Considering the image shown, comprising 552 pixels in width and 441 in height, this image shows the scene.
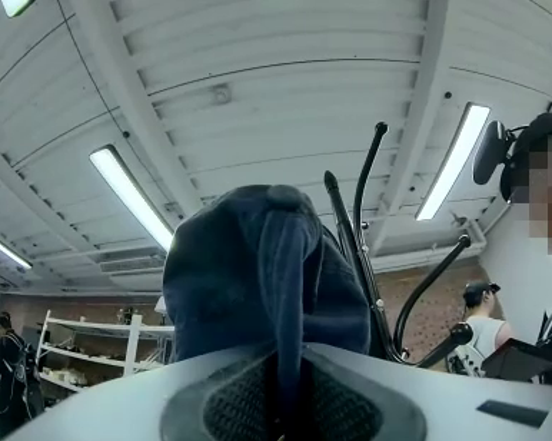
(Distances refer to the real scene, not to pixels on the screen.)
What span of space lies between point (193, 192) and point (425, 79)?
2.00m

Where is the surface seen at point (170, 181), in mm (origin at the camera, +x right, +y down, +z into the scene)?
(-812, -312, 1590)

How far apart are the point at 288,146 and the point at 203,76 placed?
786mm

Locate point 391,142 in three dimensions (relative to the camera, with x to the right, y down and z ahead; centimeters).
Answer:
(95.7, -66.9, 164.6)

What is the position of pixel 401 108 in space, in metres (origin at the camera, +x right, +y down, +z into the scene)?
(0.931, -0.865, 1.410)

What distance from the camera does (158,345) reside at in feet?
7.96

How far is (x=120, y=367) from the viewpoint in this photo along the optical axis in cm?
203.5

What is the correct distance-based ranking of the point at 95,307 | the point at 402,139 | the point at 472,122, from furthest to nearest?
the point at 95,307 > the point at 402,139 > the point at 472,122

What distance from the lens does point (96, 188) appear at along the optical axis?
1801 millimetres

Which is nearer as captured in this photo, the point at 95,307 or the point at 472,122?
the point at 472,122

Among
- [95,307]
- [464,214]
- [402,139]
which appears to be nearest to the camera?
[402,139]

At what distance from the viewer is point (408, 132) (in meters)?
1.48

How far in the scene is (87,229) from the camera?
7.416 ft

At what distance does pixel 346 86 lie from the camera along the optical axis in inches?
51.64

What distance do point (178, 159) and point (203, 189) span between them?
0.39m

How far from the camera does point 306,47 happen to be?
1.12m

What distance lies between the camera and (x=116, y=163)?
1.22m

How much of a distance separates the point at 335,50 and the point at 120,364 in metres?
3.41

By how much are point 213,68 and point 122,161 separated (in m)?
0.83

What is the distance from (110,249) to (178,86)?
7.631 ft

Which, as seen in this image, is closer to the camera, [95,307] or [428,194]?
[428,194]

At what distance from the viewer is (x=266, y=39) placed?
1.08 m

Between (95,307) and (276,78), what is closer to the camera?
(276,78)
